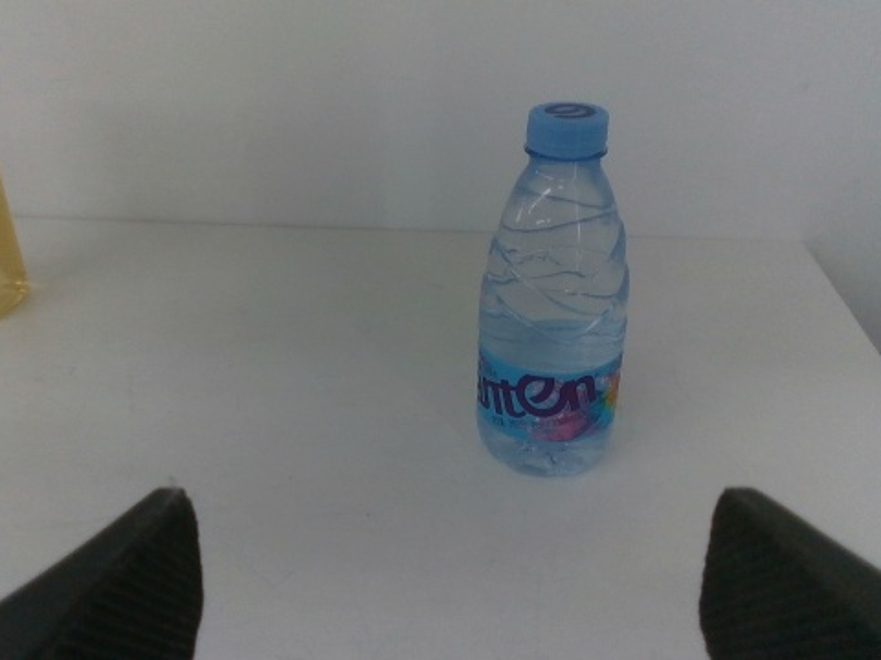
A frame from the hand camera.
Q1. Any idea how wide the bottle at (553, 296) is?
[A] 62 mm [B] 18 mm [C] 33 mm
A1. A

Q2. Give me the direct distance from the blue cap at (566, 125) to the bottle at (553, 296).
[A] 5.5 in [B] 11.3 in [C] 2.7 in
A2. C

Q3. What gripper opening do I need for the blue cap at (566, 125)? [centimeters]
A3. 3.0 cm

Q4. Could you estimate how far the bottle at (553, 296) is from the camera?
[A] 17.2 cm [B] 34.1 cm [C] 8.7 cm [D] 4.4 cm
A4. B

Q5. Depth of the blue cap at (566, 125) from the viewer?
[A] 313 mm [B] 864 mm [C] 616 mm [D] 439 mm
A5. A

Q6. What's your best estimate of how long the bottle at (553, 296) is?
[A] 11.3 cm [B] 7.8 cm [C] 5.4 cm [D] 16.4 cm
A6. D

